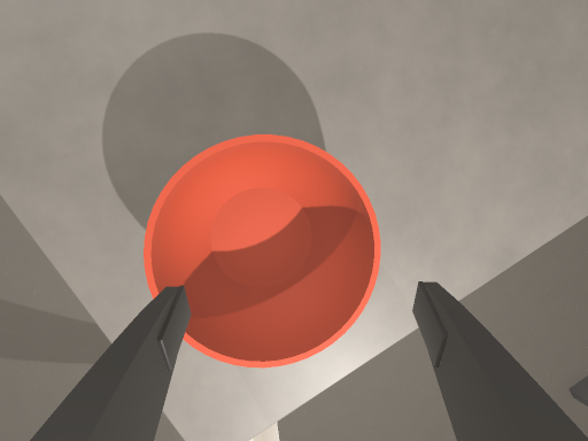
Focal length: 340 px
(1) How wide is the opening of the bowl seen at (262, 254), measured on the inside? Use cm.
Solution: About 15.6 centimetres
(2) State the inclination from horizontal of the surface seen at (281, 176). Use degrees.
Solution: About 54°
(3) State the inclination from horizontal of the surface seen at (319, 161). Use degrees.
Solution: About 83°
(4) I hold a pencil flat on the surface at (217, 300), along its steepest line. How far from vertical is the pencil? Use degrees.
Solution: About 31°
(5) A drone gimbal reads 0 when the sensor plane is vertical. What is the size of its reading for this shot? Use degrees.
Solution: About 80°
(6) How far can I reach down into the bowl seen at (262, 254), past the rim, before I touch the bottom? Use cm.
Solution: About 7.8 centimetres
